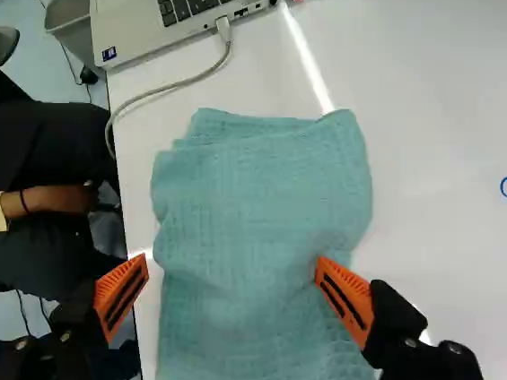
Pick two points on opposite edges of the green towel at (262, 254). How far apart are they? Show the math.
Actual span ≈ 15.8 cm
Opposite edges: (155, 257), (351, 253)
Span in pixels = √((351 − 155)² + (257 − 253)²) = 196 px
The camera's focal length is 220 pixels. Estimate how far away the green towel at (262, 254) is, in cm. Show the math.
Depth = focal length × actual span / span in pixels = 220 × 15.8 / 196 = 17.7 cm
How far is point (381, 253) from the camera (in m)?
0.173
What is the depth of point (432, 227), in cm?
17.1
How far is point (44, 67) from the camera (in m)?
1.476
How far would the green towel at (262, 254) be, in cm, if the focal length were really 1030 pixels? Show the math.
Depth = focal length × actual span / span in pixels = 1030 × 15.8 / 196 = 83.0 cm
